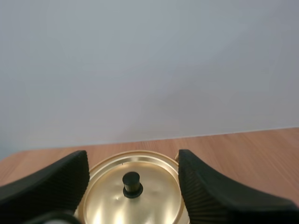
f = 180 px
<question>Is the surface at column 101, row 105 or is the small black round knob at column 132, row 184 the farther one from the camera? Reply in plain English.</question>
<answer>Seen from the camera, of the surface at column 101, row 105 and the small black round knob at column 132, row 184 the further one is the surface at column 101, row 105.</answer>
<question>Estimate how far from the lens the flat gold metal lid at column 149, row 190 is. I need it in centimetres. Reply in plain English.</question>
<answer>The z-distance from the camera to the flat gold metal lid at column 149, row 190 is 23.8 centimetres.</answer>
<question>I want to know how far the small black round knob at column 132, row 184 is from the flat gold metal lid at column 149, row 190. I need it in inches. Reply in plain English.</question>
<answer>The segment joining the small black round knob at column 132, row 184 and the flat gold metal lid at column 149, row 190 has a length of 1.3 inches.</answer>
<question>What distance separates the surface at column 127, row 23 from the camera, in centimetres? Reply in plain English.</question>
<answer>From the viewpoint of this photo, the surface at column 127, row 23 is 32.3 centimetres away.</answer>
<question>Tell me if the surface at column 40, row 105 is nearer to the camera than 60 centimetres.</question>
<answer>yes</answer>
